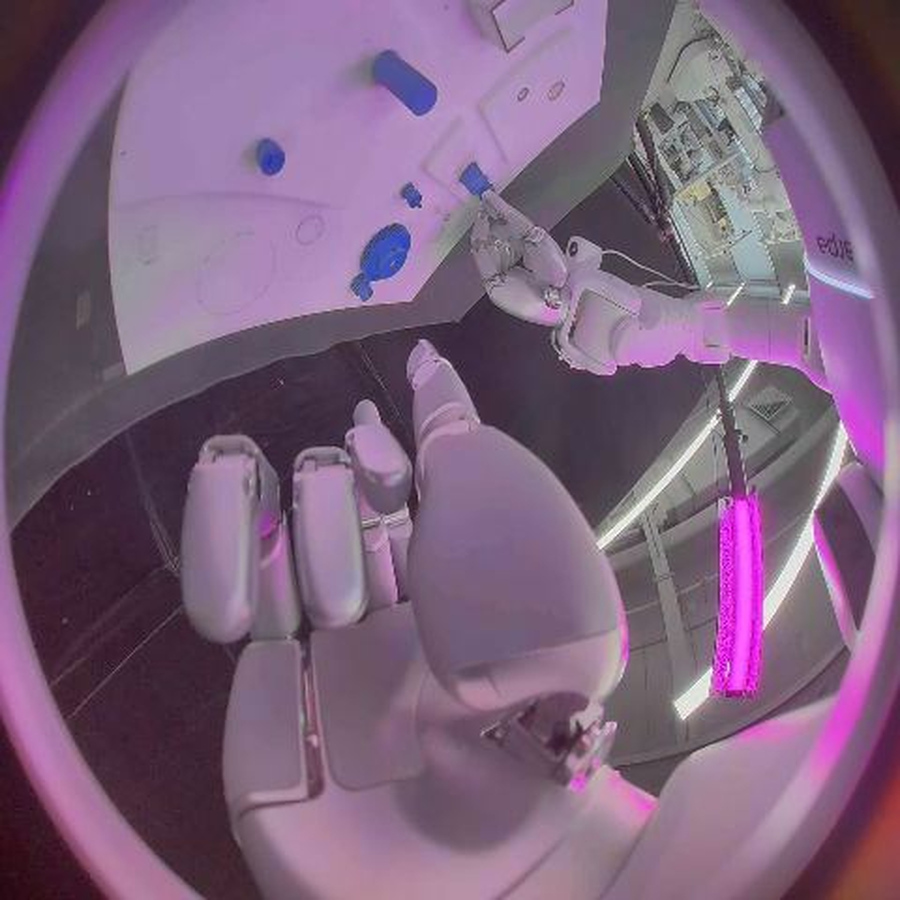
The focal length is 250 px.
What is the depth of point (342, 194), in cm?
14.8
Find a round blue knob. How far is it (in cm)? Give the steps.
Location: (385, 255)
Opposite edges: (361, 277), (408, 231)
Size in the image = sqrt((408 - 361)^2 + (277 - 231)^2) = 66 px
Actual size: about 6.4 cm
Distance = focal length * actual size / size in the image = 250 * 6.4 / 66 = 24.2 cm
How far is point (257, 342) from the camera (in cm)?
21.1
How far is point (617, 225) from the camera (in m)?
0.494
